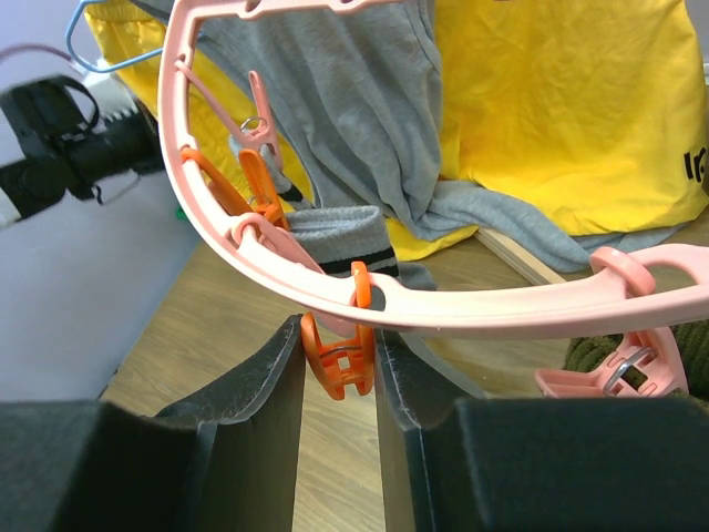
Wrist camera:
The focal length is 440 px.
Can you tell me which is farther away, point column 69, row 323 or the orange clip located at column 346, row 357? Point column 69, row 323.
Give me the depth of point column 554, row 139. 48.6 cm.
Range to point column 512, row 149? 52.5 cm.
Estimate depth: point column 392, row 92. 39.6 cm.
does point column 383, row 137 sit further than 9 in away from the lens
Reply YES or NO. YES.
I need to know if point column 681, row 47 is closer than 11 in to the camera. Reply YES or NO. NO.
